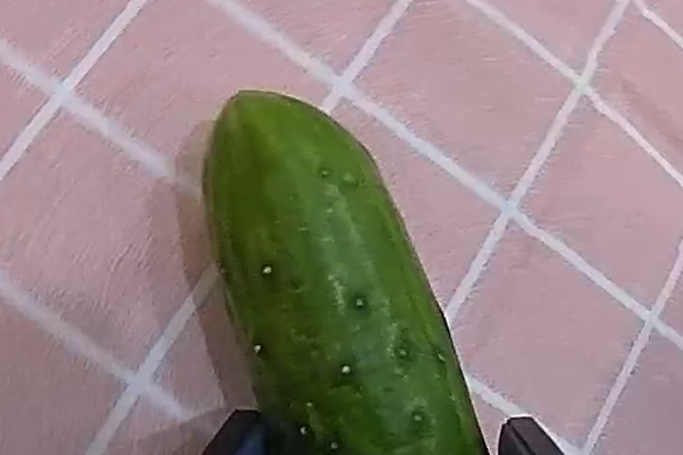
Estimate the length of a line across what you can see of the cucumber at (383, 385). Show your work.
Real size ≈ 3.3 cm
Edge pixels: (271, 421), (459, 361)
Size in pixels = √((459 − 271)² + (421 − 361)²) = 197 px
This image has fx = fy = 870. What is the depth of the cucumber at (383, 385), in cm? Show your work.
Distance from the camera = focal length × real size ÷ size in pixels = 870 × 3.3 ÷ 197 = 14.6 cm
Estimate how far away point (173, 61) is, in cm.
17.6
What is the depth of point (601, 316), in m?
0.203
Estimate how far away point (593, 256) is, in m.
0.206
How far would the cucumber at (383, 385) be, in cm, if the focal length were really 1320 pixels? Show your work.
Distance from the camera = focal length × real size ÷ size in pixels = 1320 × 3.3 ÷ 197 = 22.1 cm
